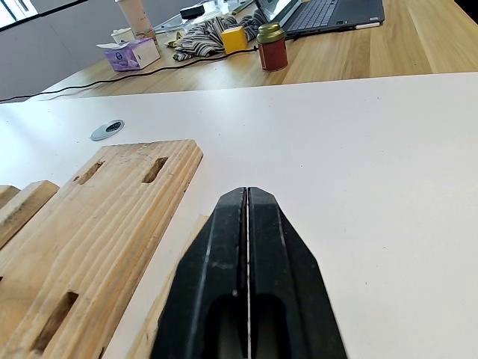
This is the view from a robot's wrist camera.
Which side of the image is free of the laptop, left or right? Left.
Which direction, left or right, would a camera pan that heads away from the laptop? Left.
